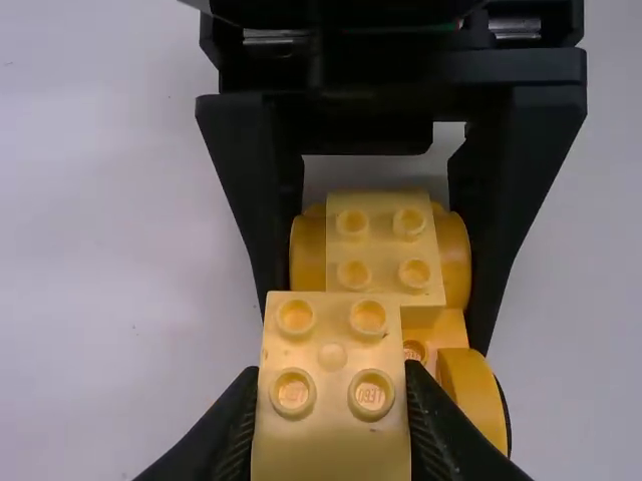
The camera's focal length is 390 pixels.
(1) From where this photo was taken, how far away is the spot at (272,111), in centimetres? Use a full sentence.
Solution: The spot at (272,111) has a depth from the camera of 10.0 centimeters.
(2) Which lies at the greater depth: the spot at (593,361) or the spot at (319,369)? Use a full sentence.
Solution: Comparing the spot at (593,361) with the spot at (319,369), the object at greater depth is the spot at (593,361).
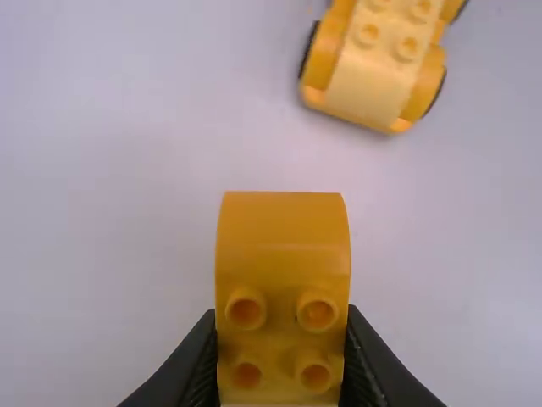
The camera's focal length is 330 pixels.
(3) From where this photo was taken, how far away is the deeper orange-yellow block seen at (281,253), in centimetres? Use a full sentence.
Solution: The deeper orange-yellow block seen at (281,253) has a depth from the camera of 7.5 centimeters.
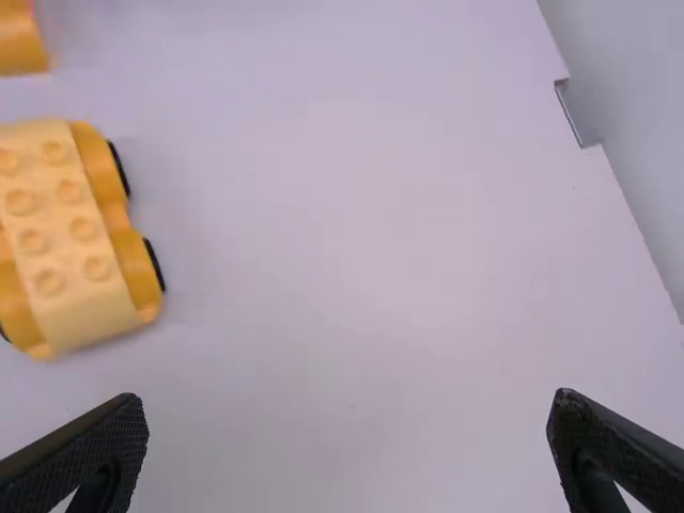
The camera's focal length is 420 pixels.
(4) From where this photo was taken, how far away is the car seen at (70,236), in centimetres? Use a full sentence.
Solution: The car seen at (70,236) has a depth from the camera of 15.6 centimeters.
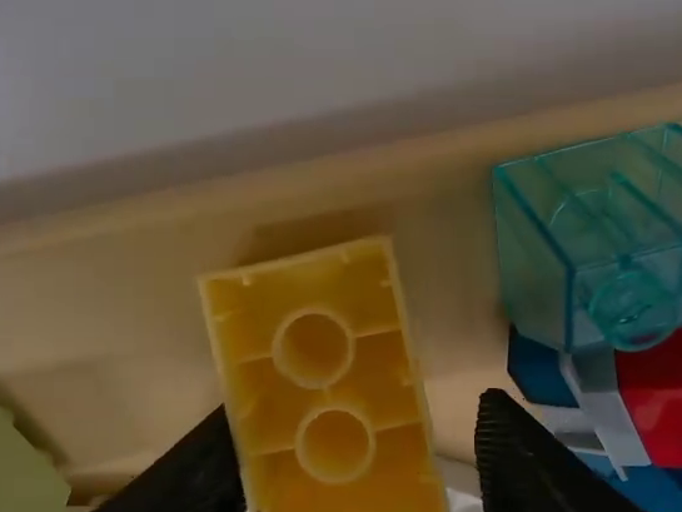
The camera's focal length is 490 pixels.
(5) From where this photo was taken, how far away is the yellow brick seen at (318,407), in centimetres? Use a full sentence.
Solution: The yellow brick seen at (318,407) has a depth from the camera of 8.0 centimeters.
